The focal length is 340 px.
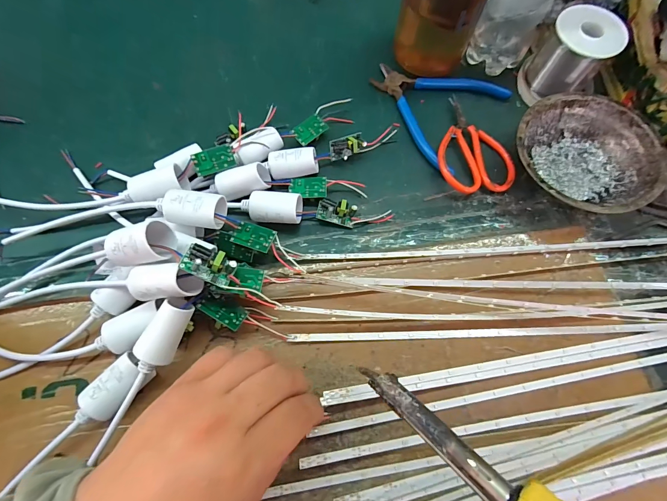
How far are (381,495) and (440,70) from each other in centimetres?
42.2

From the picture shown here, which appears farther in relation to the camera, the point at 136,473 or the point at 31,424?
the point at 31,424

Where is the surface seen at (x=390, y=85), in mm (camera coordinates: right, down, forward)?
(62, -180, 367)

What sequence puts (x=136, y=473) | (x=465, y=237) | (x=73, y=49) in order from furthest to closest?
(x=73, y=49), (x=465, y=237), (x=136, y=473)

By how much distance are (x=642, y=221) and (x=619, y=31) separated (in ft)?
0.602

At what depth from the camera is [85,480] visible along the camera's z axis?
17.8cm

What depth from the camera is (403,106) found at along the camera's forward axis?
0.356 m

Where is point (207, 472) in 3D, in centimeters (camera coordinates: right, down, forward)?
(-5.9, 10.3, 15.6)

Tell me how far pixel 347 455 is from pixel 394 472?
0.142ft

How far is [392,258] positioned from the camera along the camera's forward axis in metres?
0.300

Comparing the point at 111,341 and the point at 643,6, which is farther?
the point at 643,6

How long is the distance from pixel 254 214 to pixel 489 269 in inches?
8.46

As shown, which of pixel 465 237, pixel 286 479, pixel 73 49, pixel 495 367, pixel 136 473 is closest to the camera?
pixel 136 473

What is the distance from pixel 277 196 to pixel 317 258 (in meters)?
0.064

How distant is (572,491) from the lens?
24.6 cm

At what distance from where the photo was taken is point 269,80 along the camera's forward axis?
0.376 meters

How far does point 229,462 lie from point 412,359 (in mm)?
162

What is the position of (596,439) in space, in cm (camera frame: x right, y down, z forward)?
(19.9, 14.2, 25.3)

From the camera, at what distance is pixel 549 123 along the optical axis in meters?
0.345

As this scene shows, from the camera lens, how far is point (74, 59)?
0.384 m

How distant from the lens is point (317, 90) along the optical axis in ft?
1.219

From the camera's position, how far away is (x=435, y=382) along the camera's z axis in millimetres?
260

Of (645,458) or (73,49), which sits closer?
(645,458)
